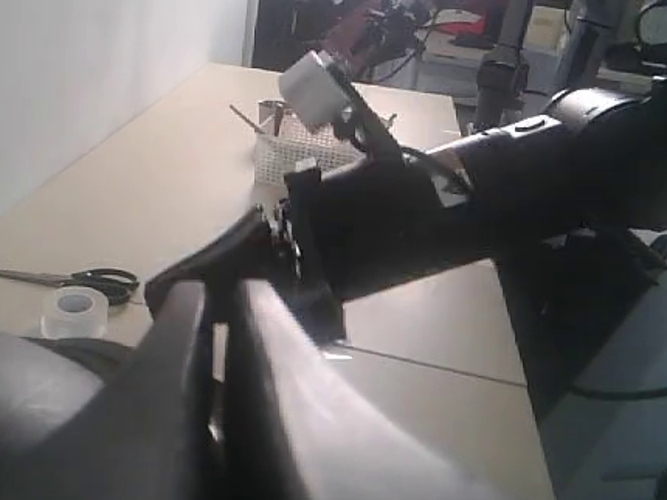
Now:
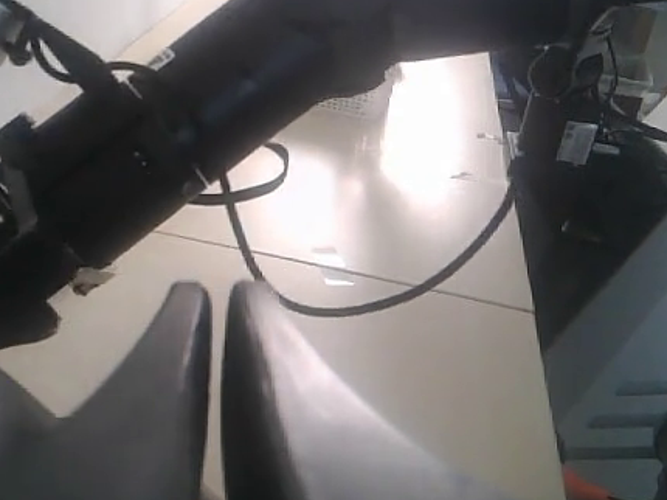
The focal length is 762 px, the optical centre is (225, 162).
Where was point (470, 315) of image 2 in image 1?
[466, 389]
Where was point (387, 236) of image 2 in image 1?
[380, 313]
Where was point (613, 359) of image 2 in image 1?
[599, 443]
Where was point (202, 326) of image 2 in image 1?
on the gripper
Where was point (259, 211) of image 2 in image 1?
hidden
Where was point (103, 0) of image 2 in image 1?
[98, 88]
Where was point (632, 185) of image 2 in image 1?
[607, 267]
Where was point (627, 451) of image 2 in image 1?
out of view
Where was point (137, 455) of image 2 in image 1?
on the gripper
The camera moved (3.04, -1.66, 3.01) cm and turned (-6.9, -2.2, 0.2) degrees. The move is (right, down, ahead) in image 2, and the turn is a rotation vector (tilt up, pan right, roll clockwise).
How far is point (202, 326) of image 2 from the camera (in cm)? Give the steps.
Same point in image 1: it moves with the camera, so can't triangulate
Depth ≈ 10.1 cm
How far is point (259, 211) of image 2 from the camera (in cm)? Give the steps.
Same point in image 1: hidden, so can't triangulate
Depth ≈ 85.3 cm
